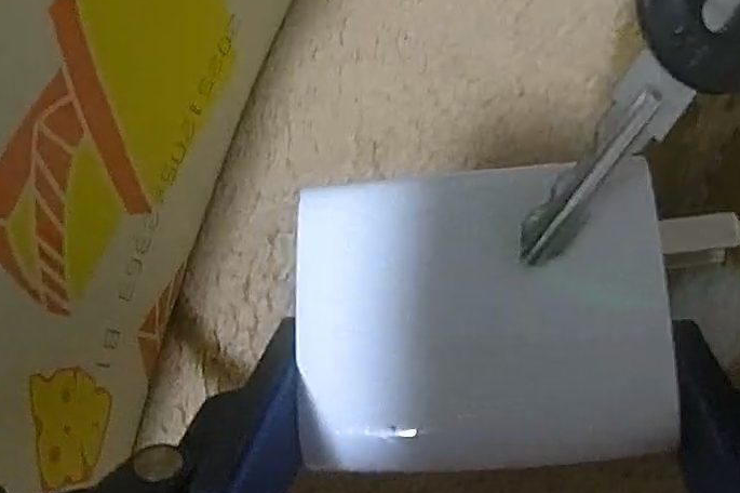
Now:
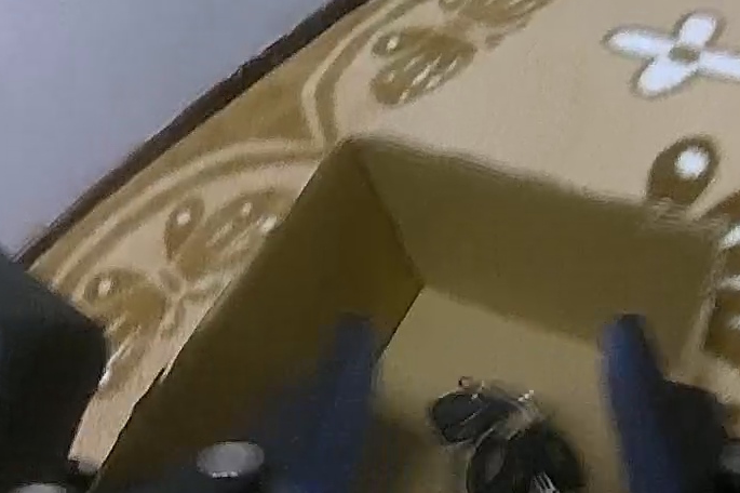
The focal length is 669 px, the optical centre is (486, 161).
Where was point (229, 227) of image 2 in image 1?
out of view
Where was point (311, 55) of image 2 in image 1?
out of view
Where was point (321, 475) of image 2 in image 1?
on the gripper
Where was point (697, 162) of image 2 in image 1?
out of view
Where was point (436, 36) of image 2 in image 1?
out of view
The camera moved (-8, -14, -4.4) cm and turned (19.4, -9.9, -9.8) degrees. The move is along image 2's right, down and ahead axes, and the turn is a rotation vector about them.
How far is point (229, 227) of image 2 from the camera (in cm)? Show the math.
In image 1: out of view, so can't triangulate
Depth ≈ 41.5 cm
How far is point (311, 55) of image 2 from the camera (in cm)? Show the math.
In image 1: out of view, so can't triangulate
Depth ≈ 56.2 cm
